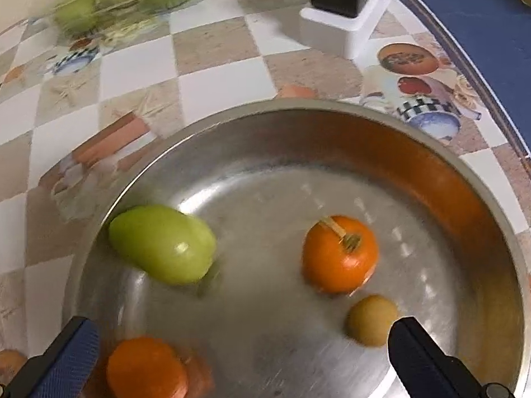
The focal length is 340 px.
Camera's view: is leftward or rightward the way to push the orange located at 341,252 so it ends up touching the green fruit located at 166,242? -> leftward
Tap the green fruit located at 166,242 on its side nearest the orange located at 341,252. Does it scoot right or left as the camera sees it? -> left
